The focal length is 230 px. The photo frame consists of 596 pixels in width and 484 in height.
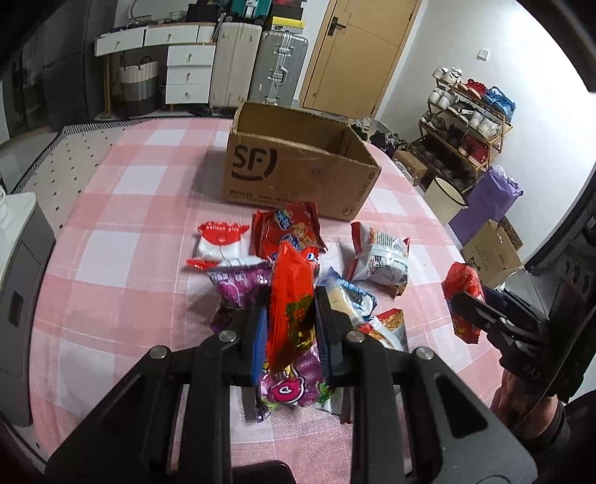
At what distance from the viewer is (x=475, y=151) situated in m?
1.092

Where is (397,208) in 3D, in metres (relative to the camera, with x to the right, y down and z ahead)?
(0.212, -0.053, 0.418)

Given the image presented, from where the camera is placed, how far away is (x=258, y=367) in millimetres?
71

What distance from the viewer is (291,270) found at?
110 millimetres

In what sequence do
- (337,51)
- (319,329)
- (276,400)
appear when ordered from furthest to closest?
(337,51) → (276,400) → (319,329)

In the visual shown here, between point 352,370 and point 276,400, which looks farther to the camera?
point 276,400

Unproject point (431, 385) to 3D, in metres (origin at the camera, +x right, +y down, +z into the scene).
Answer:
(0.041, 0.044, 0.047)

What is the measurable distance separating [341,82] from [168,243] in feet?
8.221

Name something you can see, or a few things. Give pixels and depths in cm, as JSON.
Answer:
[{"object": "white-red pack", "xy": [221, 242], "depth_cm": 23.7}, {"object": "pink checked tablecloth", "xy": [111, 260], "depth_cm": 20.3}, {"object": "cream bin", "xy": [445, 198], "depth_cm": 101.1}, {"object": "red cookie snack pack", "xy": [292, 298], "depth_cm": 10.8}, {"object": "open cardboard SF box", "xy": [298, 167], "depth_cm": 26.8}, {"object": "white noodle pack", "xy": [379, 256], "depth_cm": 25.2}]

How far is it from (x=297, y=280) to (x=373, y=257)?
0.559ft

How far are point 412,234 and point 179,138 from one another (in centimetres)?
48.8

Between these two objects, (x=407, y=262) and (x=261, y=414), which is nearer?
(x=261, y=414)

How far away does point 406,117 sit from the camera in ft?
6.583

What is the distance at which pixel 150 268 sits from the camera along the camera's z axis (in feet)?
0.707

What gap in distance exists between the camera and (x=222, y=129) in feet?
1.505

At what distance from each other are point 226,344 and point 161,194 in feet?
0.934

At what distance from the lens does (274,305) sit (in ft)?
0.348

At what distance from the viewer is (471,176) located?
1267 mm
